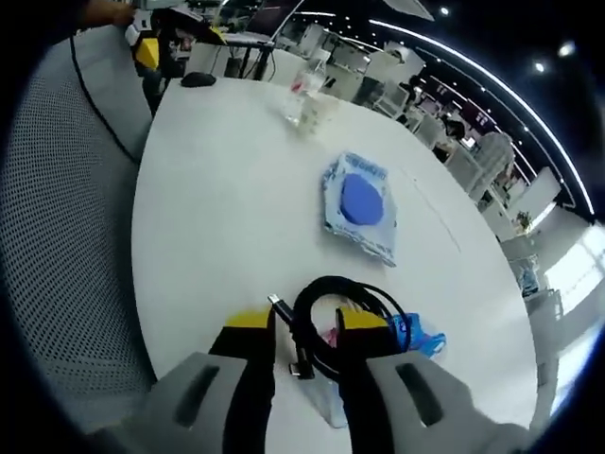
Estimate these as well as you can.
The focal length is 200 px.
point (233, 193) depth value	22.6 centimetres
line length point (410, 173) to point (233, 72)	173.8 centimetres
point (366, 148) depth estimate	46.8 centimetres
